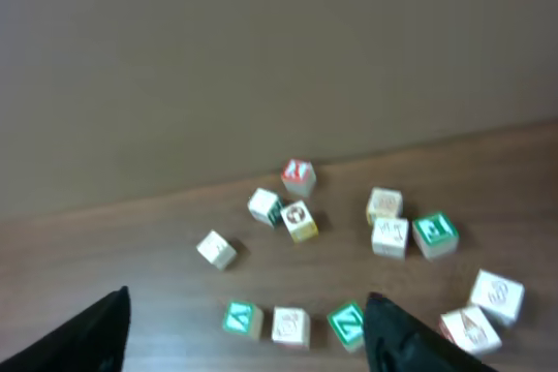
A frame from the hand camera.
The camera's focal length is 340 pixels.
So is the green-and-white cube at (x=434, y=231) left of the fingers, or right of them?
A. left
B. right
B
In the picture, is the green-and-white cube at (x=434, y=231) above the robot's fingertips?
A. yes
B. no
A
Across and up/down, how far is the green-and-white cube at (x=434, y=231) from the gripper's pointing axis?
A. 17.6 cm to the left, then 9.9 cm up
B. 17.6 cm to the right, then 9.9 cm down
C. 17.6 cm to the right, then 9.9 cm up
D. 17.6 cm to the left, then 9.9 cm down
B
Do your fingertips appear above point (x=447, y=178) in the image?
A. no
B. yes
A
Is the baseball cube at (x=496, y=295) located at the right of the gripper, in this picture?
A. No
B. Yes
B
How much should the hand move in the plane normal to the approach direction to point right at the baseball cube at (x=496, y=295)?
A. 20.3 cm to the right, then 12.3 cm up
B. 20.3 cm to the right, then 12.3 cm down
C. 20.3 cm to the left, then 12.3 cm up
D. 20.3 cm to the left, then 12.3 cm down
B
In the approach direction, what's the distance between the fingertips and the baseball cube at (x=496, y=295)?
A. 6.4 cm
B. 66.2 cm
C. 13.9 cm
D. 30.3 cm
C
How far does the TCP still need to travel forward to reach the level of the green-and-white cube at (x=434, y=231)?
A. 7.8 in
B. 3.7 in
A
